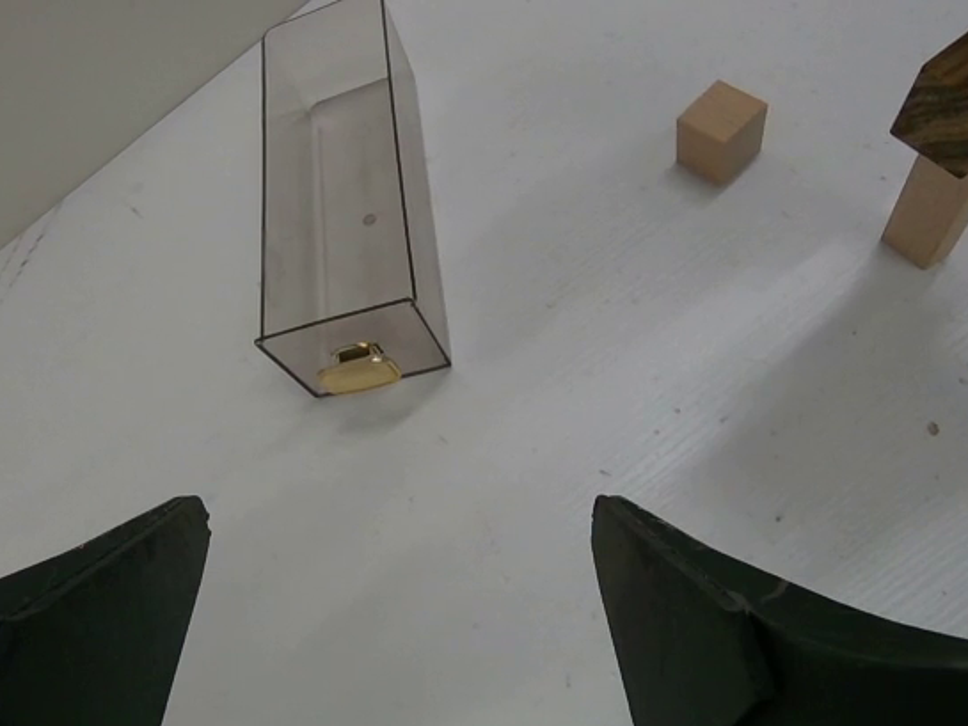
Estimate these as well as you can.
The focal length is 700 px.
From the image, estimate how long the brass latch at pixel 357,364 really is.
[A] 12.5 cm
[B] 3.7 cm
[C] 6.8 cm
[B] 3.7 cm
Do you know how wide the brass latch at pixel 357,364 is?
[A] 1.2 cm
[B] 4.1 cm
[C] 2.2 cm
[C] 2.2 cm
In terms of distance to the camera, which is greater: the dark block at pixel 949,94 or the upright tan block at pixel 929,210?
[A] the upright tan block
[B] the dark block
[A] the upright tan block
